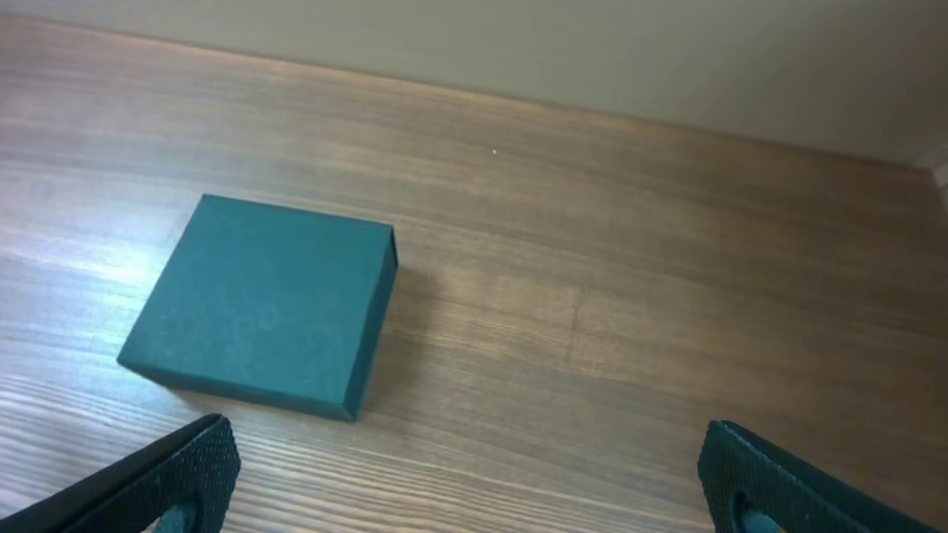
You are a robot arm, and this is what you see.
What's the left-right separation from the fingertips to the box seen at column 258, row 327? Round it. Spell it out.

left nineteen centimetres

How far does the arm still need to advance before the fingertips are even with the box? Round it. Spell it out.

twenty-nine centimetres

